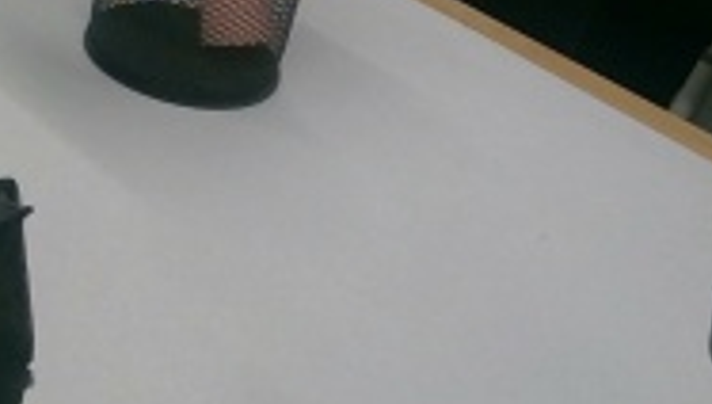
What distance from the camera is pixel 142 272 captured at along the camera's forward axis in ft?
0.768

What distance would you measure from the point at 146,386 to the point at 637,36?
1688mm

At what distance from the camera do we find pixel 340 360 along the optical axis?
0.761 feet

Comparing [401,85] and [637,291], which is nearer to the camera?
[637,291]

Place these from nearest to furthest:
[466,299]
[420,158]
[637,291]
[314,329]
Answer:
1. [314,329]
2. [466,299]
3. [637,291]
4. [420,158]

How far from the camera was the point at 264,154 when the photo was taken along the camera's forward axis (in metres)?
0.307

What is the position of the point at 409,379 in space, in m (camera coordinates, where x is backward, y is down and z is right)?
(-0.234, 0.049, 0.014)

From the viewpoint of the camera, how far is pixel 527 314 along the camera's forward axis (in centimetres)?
27.6

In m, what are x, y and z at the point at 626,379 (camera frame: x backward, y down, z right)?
(-0.266, 0.055, 0.083)

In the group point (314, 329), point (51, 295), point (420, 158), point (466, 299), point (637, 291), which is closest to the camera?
point (51, 295)

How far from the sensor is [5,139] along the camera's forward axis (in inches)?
10.36

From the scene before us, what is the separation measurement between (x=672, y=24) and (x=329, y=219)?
1.562 metres

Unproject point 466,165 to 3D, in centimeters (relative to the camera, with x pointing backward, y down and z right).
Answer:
(-35.0, -1.5, 4.5)

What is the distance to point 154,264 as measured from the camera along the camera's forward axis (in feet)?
0.783

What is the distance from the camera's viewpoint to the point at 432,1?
1.825 ft

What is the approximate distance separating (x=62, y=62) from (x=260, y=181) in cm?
9.6

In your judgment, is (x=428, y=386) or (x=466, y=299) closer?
(x=428, y=386)

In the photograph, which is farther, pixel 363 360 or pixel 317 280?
pixel 317 280

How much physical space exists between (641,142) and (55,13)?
292 millimetres

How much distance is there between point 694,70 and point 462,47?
52.01 inches

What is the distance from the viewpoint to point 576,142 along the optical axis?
0.405 metres

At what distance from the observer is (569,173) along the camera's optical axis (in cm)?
37.4

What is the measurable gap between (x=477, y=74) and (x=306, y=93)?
0.118 meters
